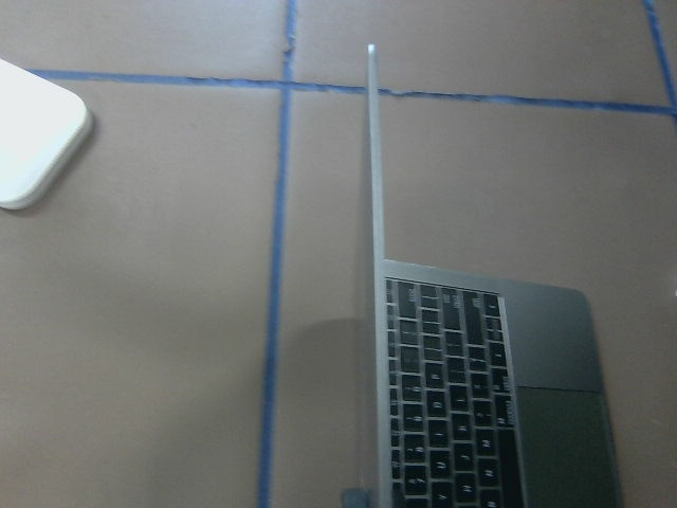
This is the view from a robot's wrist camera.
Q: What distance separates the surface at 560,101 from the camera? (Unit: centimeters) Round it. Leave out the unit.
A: 49
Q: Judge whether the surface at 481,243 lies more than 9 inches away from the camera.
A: yep
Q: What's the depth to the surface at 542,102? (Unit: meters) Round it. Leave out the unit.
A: 0.49
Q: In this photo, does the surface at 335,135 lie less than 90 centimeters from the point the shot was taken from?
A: yep
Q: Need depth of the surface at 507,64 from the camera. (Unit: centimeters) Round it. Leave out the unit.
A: 50
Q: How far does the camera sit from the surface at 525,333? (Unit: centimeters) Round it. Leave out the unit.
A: 40
